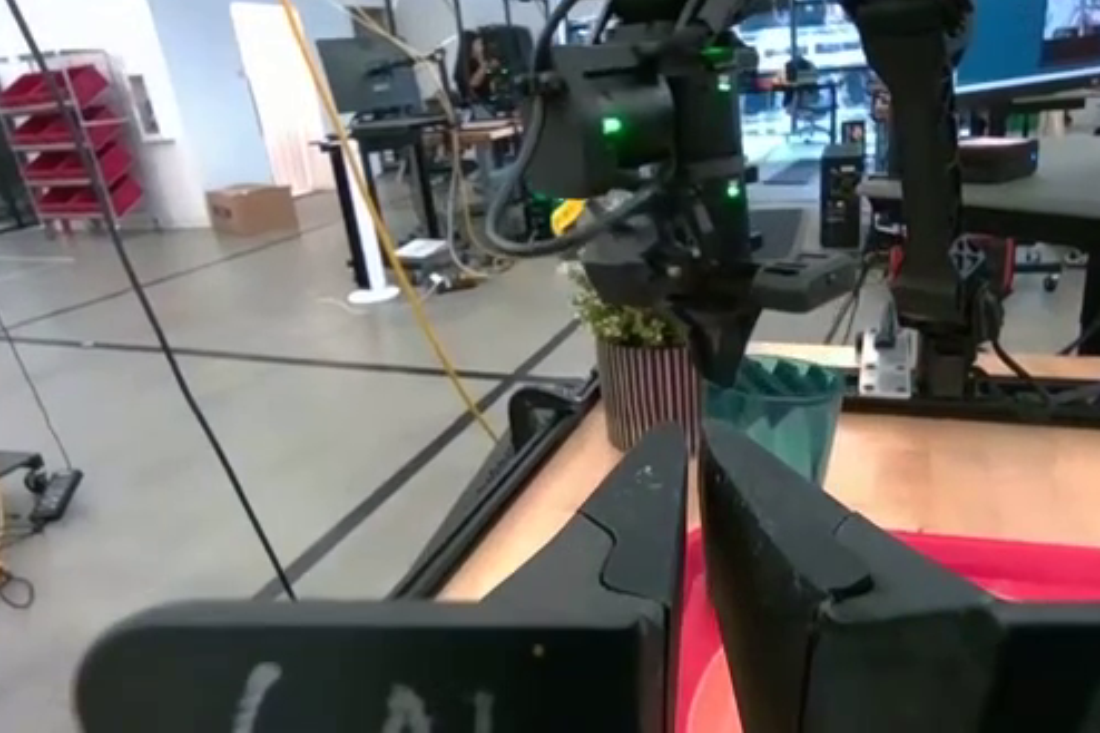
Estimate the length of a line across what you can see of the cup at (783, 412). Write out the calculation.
Actual size ≈ 8.7 cm
Opposite edges: (704, 386), (833, 429)
Size in pixels = √((833 − 704)² + (429 − 386)²) = 136 px
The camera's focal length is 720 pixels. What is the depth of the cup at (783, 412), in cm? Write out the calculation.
Distance from the camera = focal length × actual size ÷ size in pixels = 720 × 8.7 ÷ 136 = 46.1 cm
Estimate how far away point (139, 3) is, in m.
5.515
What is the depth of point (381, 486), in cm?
236.3
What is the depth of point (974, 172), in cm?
106.1
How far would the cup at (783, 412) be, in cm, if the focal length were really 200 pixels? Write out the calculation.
Distance from the camera = focal length × actual size ÷ size in pixels = 200 × 8.7 ÷ 136 = 12.8 cm
